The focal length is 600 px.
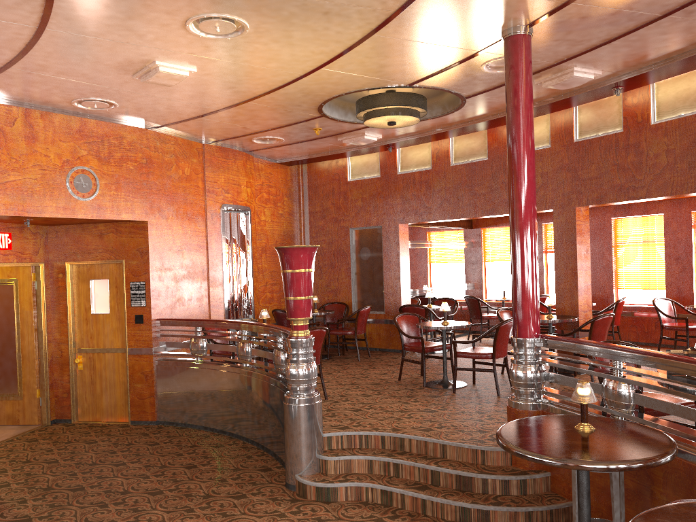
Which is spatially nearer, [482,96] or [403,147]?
[482,96]

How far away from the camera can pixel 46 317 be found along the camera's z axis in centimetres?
739

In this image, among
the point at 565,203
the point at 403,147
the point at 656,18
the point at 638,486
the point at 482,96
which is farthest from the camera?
the point at 403,147

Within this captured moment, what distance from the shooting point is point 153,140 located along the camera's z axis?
7.34m

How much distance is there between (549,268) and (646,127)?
4581mm

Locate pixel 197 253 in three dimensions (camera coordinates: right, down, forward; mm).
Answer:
(-2008, -207, 8039)

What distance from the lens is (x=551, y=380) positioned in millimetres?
4531

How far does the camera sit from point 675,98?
6.28 metres

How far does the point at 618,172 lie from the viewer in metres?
6.85

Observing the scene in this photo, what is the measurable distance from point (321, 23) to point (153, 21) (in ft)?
3.87

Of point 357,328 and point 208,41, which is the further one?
point 357,328

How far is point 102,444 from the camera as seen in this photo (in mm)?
6514

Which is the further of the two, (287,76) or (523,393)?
(287,76)

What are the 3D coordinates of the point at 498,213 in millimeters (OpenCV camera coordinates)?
(2072, -775, 8296)

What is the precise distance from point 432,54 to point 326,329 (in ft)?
9.65

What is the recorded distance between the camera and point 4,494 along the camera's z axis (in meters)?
5.13

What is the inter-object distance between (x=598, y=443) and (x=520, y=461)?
1.77m

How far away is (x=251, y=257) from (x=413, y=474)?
504 centimetres

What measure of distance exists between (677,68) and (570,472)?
12.5 feet

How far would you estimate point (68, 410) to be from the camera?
294 inches

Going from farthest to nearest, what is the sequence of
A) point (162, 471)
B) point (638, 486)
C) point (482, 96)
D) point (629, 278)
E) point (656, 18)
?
point (629, 278) → point (482, 96) → point (162, 471) → point (656, 18) → point (638, 486)

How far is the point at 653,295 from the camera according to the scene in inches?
373

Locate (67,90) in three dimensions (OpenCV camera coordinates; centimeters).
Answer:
(-268, -171, 576)
